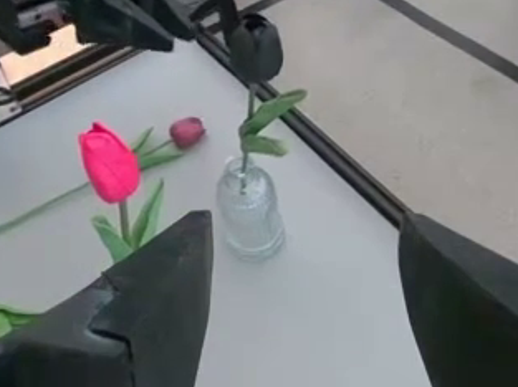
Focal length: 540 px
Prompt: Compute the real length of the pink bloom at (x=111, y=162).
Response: 44 mm

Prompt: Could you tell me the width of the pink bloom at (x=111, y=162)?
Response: 26 mm

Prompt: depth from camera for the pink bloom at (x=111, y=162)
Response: 286 mm

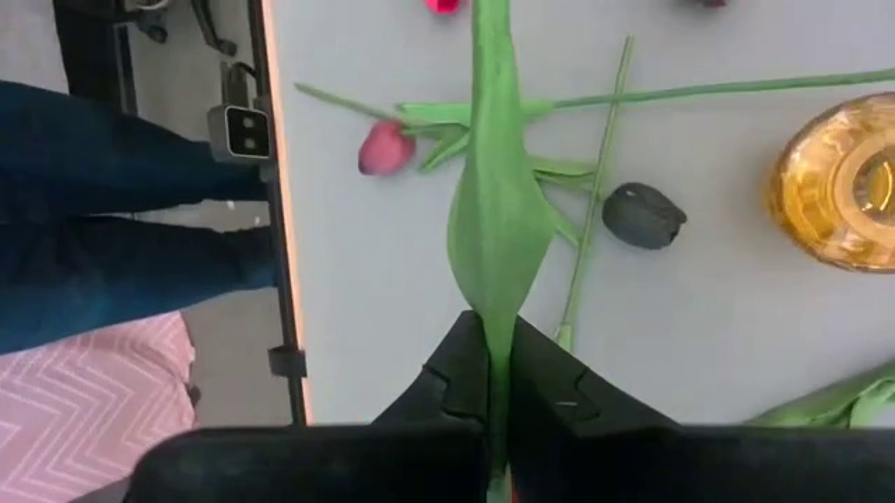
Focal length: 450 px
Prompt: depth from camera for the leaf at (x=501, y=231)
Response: 85 mm

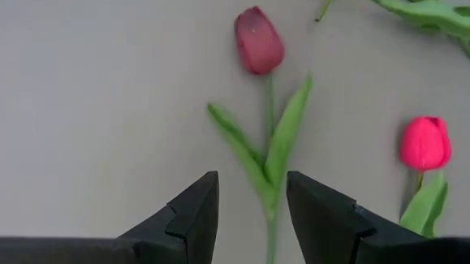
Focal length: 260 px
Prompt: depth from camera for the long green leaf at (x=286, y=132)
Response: 203 mm

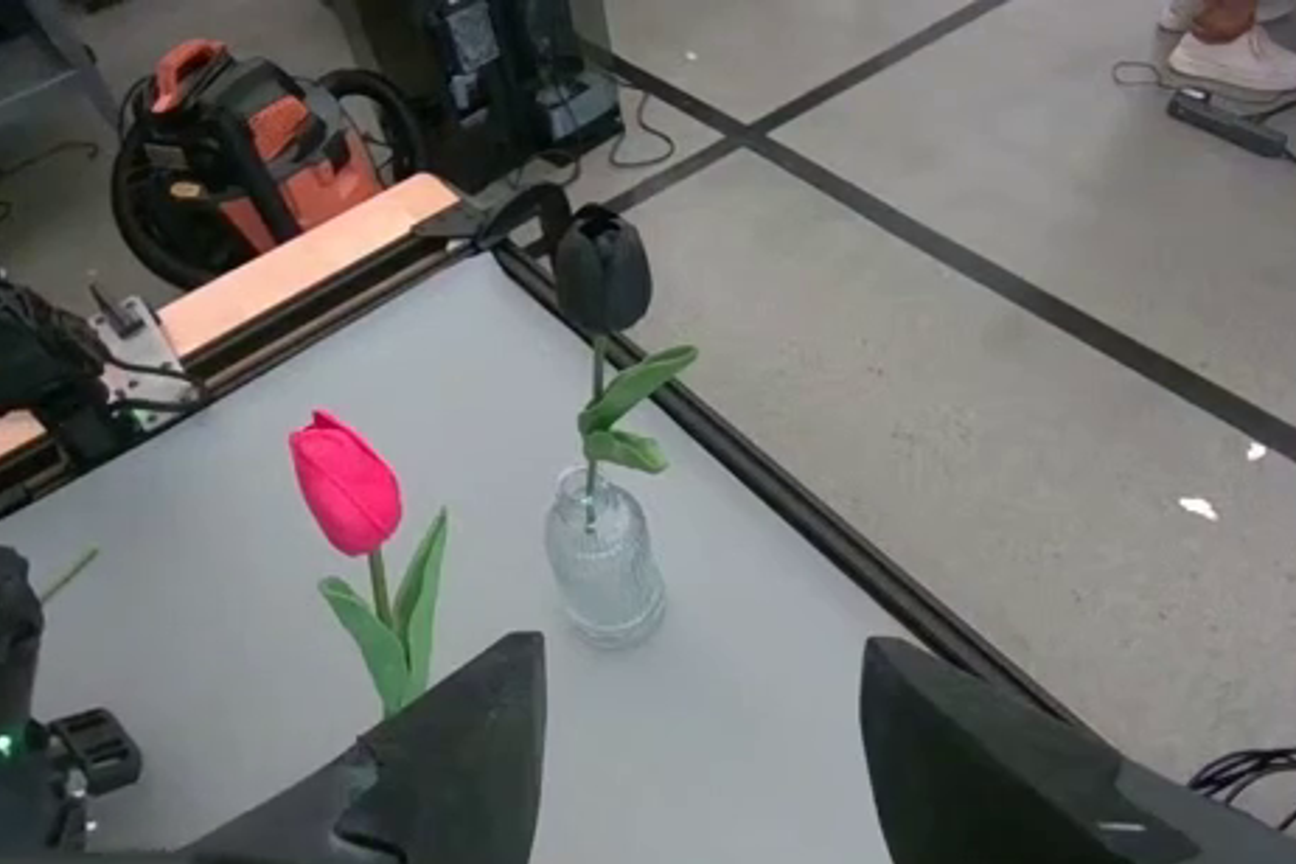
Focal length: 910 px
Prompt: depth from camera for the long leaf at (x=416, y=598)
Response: 312 mm

